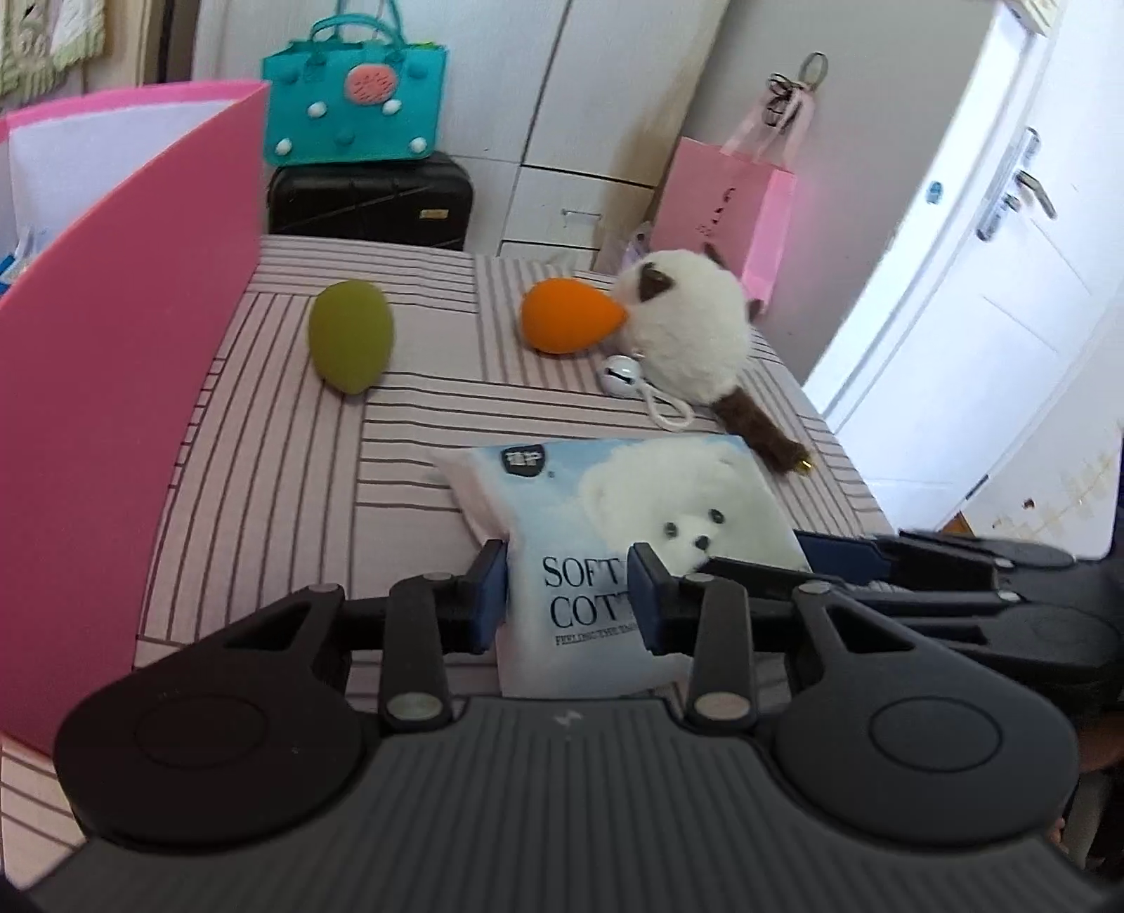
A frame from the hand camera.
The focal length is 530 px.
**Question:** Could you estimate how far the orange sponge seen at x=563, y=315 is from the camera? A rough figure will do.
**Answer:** 0.25 meters

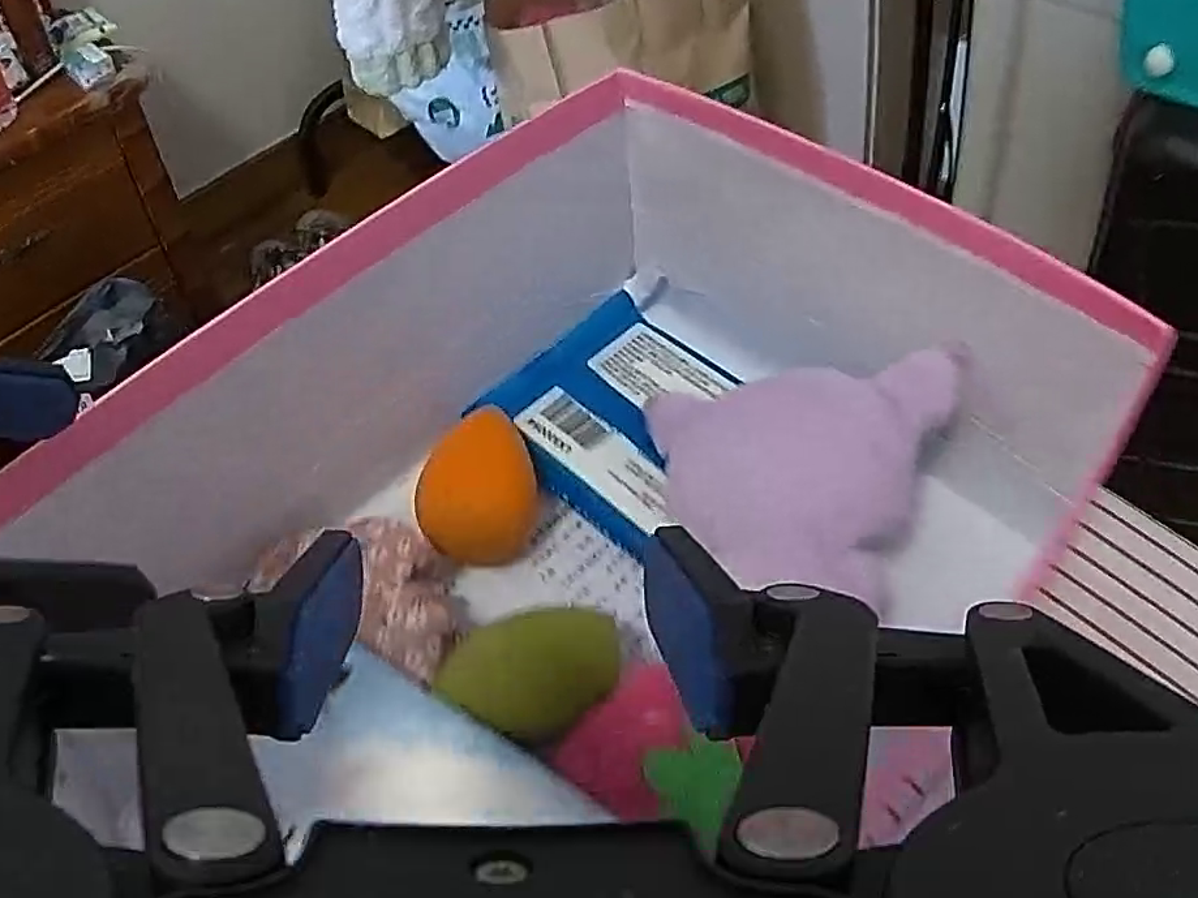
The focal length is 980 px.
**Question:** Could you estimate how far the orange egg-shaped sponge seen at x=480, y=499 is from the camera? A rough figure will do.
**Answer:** 0.30 meters

